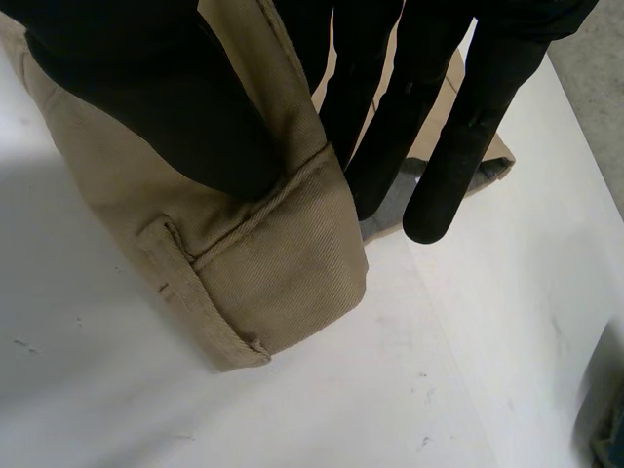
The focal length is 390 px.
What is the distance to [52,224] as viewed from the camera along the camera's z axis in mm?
138

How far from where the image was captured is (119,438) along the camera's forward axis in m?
0.131

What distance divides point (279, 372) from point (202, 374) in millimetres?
36

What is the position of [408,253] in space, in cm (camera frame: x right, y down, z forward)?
(6.4, 1.5, 24.9)

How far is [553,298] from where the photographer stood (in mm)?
356

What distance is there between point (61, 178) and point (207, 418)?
108 mm

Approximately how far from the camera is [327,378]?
18.6 cm

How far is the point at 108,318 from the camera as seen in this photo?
139 mm

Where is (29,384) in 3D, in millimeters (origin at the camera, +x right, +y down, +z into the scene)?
(-89, 49, 121)

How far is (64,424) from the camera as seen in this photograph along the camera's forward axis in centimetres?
12.3

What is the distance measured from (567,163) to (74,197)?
571 mm

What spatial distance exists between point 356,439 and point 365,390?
2.3cm

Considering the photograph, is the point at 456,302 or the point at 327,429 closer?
the point at 327,429

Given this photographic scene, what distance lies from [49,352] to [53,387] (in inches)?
0.45

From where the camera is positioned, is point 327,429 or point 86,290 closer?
point 86,290

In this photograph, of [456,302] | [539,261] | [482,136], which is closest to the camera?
[482,136]

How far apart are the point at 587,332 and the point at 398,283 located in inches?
10.86

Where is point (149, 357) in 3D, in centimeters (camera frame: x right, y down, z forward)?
(-6.0, 4.8, 14.3)

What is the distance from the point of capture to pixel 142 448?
0.134 metres

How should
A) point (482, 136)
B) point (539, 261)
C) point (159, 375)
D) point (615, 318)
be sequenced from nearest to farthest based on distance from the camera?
point (482, 136) < point (159, 375) < point (539, 261) < point (615, 318)

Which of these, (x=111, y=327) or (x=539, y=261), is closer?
(x=111, y=327)

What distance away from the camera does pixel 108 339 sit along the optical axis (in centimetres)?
13.7

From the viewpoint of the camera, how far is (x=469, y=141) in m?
0.118
